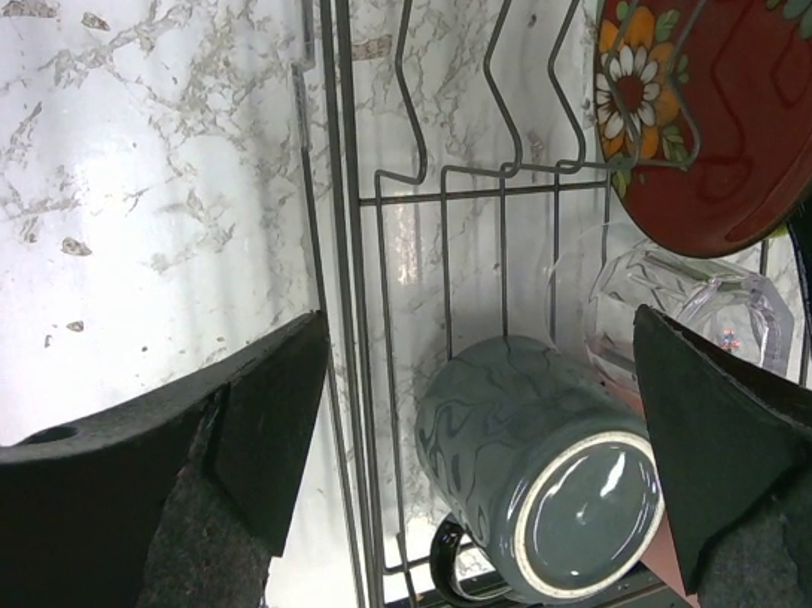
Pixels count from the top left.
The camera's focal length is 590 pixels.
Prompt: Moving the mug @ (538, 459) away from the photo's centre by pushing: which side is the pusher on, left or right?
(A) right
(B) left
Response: B

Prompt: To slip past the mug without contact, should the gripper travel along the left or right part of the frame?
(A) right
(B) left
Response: B

